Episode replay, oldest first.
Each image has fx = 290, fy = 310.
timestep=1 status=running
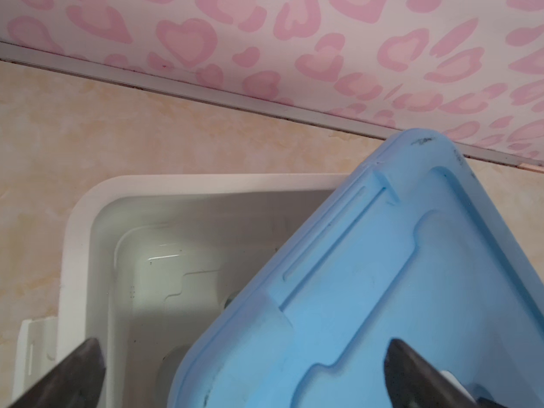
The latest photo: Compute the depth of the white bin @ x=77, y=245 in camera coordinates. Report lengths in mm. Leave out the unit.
150
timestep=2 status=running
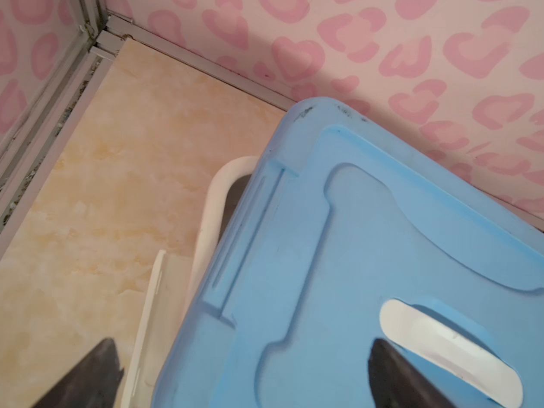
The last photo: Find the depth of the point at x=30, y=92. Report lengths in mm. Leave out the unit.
349
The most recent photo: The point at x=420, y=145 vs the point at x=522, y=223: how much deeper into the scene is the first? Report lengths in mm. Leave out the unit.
230
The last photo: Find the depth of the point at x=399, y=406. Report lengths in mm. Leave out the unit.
84
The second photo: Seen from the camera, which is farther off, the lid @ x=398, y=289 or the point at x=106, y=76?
point at x=106, y=76
